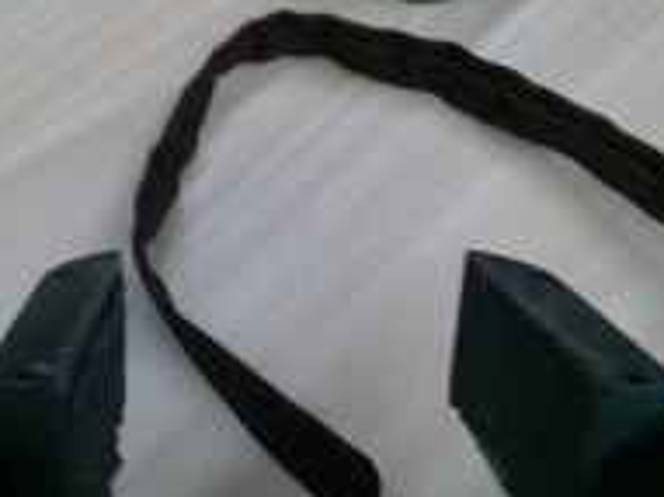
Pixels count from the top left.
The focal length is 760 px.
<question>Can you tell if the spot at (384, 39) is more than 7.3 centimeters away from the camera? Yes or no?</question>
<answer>Yes.</answer>
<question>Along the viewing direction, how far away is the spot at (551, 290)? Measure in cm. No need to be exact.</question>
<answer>Approximately 9 centimeters.</answer>
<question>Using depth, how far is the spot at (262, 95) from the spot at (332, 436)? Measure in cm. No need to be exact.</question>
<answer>It's about 8 centimeters.</answer>
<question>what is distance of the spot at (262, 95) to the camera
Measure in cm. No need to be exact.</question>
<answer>About 18 centimeters.</answer>
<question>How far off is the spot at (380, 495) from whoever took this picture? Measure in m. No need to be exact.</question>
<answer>The camera is 0.14 meters from the spot at (380, 495).</answer>
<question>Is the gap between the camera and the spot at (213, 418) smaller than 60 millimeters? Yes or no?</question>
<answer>No.</answer>
